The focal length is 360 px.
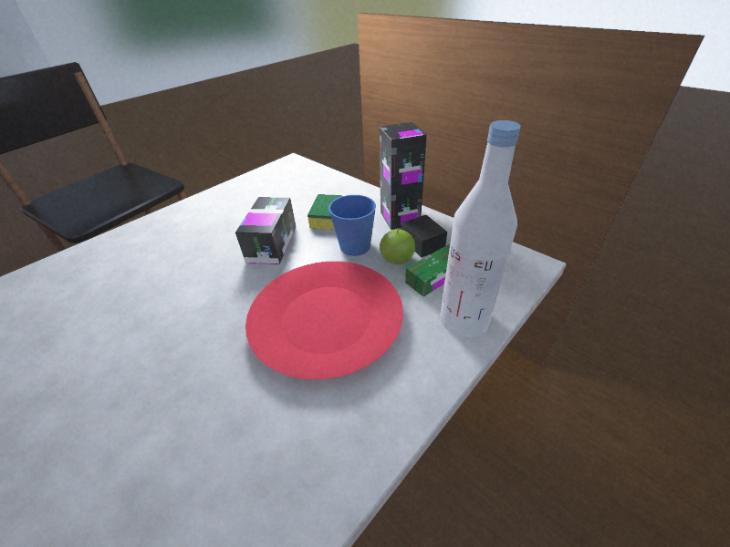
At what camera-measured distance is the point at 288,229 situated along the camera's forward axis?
0.738 metres

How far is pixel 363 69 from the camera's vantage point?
1.139 meters

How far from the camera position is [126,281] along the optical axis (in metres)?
0.677

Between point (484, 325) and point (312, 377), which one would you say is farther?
point (484, 325)

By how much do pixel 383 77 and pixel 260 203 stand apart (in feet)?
2.132

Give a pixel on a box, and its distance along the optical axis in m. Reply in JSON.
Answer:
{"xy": [401, 172], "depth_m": 0.684}

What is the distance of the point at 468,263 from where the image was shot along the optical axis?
457 millimetres

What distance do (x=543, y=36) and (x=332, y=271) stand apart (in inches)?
26.67

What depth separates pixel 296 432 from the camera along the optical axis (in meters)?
0.449

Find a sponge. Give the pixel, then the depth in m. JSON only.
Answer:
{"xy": [321, 212], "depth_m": 0.762}

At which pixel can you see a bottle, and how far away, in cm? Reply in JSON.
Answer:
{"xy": [481, 239], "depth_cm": 42.8}

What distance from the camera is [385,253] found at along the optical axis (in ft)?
2.138

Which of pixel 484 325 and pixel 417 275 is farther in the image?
pixel 417 275

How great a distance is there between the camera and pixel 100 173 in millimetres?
1521

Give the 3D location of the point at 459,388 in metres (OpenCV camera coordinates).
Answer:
(0.126, 0.154, 0.484)

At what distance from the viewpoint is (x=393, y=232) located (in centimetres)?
65.6

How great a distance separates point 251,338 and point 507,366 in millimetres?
1020

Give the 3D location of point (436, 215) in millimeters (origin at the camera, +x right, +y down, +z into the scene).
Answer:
(158, -128, 799)

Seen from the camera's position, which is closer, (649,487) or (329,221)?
(329,221)

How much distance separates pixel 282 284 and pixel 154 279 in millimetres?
255
